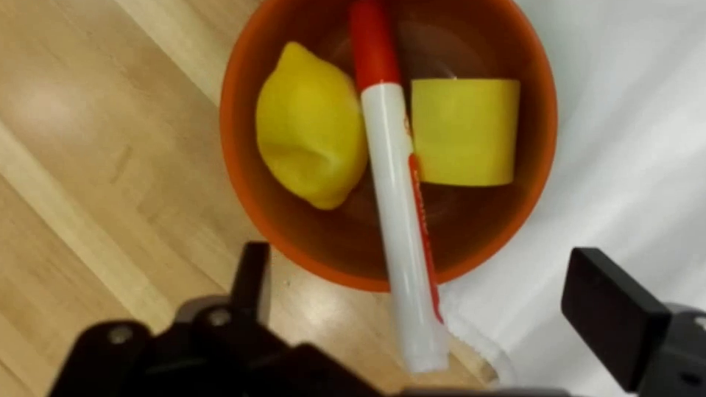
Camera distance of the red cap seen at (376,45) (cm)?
20.1
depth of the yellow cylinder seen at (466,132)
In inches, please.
7.4
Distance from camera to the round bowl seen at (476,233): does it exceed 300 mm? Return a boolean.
False
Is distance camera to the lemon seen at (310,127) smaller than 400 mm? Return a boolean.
True
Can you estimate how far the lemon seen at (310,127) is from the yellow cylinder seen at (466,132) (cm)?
5.5
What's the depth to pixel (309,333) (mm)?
285
